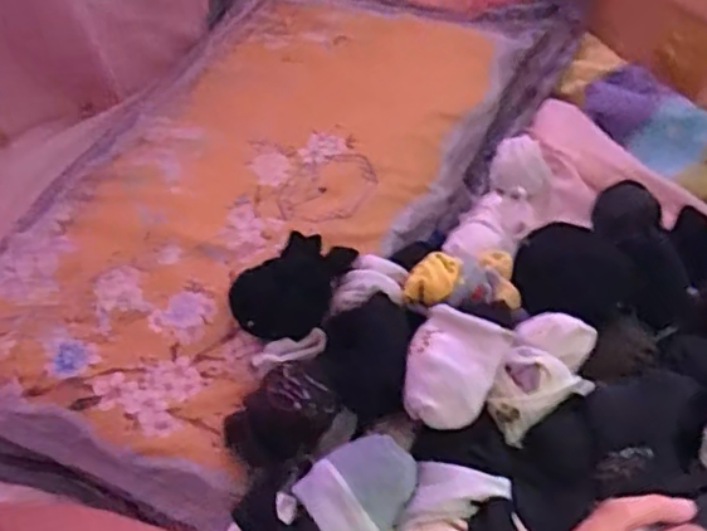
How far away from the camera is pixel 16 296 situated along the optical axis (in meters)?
0.70

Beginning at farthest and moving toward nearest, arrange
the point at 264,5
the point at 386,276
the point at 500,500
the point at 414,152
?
1. the point at 264,5
2. the point at 414,152
3. the point at 386,276
4. the point at 500,500

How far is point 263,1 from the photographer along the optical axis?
1.01 meters

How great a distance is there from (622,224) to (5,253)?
60.9 cm

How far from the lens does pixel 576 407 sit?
1.762 ft

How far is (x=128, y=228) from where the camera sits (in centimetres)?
75.2

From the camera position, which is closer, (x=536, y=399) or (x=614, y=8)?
(x=536, y=399)

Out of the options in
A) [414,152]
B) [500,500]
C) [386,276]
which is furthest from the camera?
[414,152]

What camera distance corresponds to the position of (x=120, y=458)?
1.928 feet

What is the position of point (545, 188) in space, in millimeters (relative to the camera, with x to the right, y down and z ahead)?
(209, -82, 806)

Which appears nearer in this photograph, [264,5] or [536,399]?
[536,399]

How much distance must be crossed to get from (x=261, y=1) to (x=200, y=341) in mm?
563

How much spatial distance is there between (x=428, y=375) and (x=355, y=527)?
0.404ft

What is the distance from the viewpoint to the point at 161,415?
60.2 centimetres

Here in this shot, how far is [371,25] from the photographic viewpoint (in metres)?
0.91

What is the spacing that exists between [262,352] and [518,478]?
232 mm

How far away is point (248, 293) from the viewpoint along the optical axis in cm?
64.1

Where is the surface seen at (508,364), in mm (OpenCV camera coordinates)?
(117, 75, 546)

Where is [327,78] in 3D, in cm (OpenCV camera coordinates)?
(-3.2, -22.4, 89.9)

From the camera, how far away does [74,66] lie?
1.02m

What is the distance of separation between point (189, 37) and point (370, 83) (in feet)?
1.24

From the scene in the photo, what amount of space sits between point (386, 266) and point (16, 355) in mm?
349
